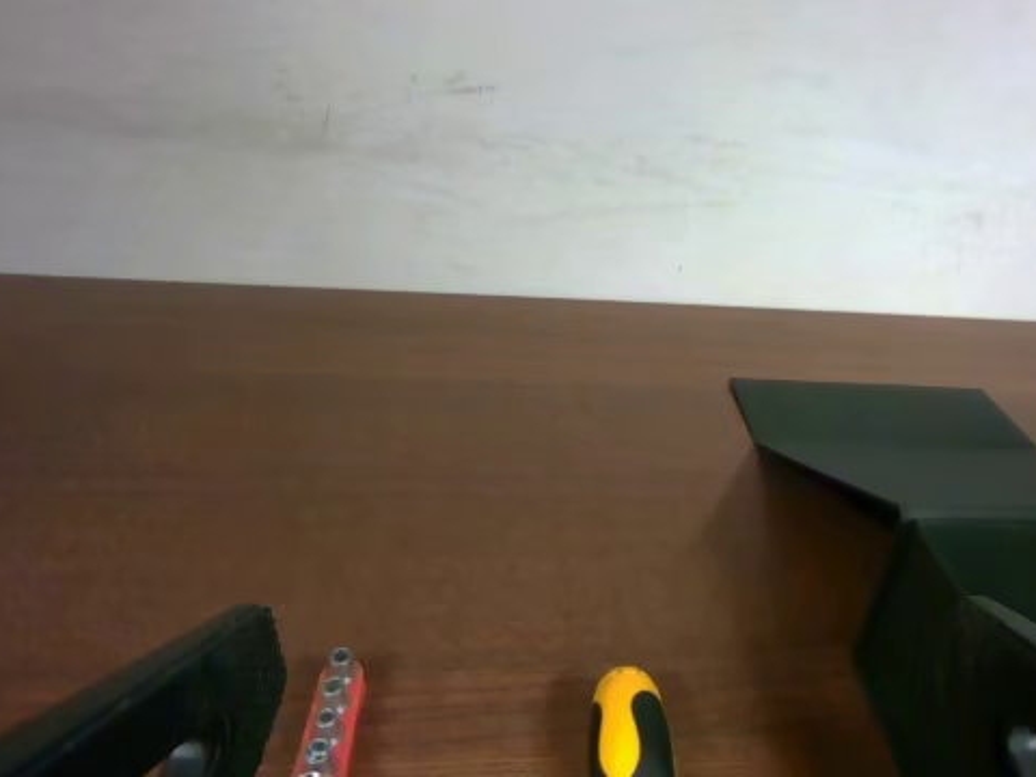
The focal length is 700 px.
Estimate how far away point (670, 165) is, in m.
0.58
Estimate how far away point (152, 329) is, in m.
0.51
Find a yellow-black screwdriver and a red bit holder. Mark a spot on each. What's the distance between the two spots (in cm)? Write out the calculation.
Yellow-black screwdriver: pixel (631, 737), depth: about 23.5 cm
Red bit holder: pixel (339, 700), depth: about 25.3 cm
Offset across the image: about 10.6 cm
Depth offset = 25.3 - 23.5 = 1.8 cm
Total distance = sqrt(offset across the image^2 + depth offset^2) = sqrt(10.6^2 + 1.8^2) = 10.8 cm
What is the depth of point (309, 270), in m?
0.60
